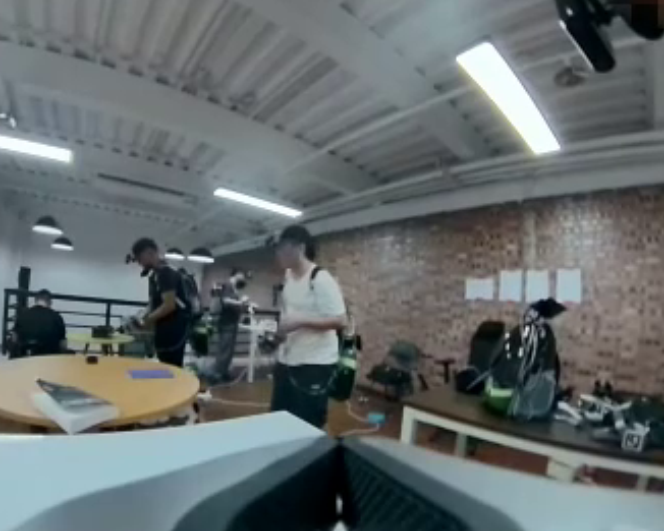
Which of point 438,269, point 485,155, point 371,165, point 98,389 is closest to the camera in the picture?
point 98,389

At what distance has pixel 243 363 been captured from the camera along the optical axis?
3.695m

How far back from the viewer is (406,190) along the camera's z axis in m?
3.221

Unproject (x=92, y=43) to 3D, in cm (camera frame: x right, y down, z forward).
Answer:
(-165.6, -160.4, 157.4)

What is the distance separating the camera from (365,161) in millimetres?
3401

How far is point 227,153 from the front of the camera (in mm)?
3295

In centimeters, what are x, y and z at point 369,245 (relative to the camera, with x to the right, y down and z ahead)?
(47.0, -25.9, 382.9)

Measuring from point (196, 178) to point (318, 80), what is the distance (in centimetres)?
238.4

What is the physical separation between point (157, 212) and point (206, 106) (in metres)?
2.268

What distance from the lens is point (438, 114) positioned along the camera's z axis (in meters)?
2.128

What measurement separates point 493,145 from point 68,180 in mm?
5192

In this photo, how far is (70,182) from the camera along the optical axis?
3.404 meters

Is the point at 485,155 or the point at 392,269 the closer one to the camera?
the point at 485,155

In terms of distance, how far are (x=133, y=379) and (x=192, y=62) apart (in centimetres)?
214.2

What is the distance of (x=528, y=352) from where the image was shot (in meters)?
0.997

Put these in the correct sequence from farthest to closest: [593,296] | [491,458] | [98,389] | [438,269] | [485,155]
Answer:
[438,269], [485,155], [593,296], [491,458], [98,389]

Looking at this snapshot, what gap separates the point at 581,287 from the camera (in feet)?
6.916

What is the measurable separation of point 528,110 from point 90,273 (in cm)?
499.6

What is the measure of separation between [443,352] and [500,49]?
258.8 cm

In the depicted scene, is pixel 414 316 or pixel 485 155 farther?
pixel 414 316

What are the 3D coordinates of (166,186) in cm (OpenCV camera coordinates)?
(-210.9, -104.2, 360.7)

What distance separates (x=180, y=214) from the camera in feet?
13.641

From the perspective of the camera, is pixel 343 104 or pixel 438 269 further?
pixel 438 269
